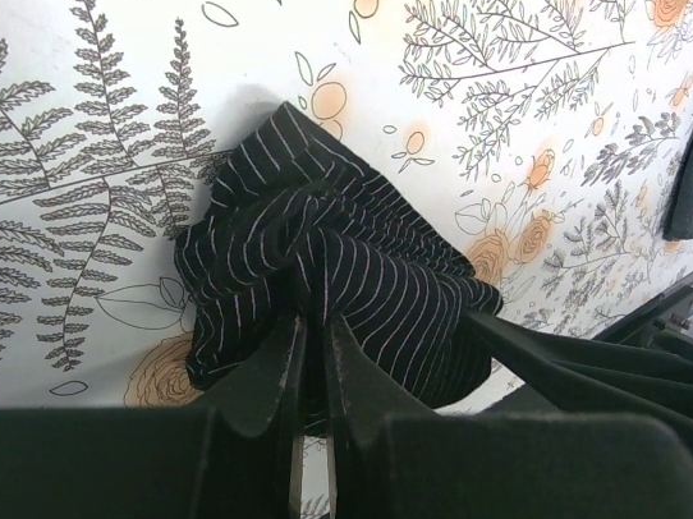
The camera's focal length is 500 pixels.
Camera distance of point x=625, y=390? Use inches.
6.0 in

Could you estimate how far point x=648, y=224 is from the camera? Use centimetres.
36.2 cm

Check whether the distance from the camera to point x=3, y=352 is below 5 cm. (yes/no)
no

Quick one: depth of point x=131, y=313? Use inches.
5.3 in

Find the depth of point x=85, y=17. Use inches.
4.0 in

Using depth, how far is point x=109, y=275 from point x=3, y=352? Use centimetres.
3.1 cm

